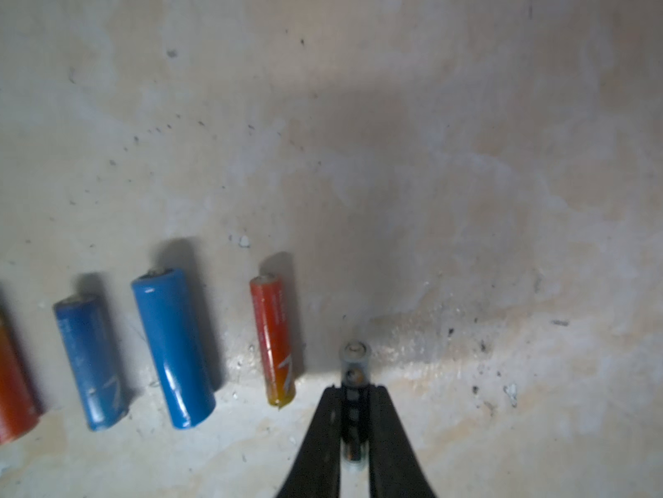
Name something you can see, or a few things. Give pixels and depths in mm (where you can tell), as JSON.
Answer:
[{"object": "grey battery", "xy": [354, 351]}, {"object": "table", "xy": [496, 172], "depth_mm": 97}]

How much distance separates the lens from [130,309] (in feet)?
0.32

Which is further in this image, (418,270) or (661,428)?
(661,428)

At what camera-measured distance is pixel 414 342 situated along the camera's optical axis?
108 millimetres

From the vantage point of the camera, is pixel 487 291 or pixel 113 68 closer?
pixel 113 68

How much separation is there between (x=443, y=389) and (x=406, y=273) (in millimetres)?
50

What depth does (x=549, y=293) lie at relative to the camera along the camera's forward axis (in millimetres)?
108

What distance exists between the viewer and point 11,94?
0.273 feet

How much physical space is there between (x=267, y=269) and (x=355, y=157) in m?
0.05

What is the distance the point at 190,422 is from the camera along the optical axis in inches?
3.71

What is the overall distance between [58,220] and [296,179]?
7.6cm

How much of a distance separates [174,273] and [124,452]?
0.245 ft

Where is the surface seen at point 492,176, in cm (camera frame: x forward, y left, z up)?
(9.7, -5.7, 2.4)

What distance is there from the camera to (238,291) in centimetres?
9.9

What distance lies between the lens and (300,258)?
0.323ft

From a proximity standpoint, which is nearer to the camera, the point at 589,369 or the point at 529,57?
the point at 529,57

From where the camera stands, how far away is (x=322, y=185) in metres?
0.09

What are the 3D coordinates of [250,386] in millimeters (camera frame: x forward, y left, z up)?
(107, 30, -48)
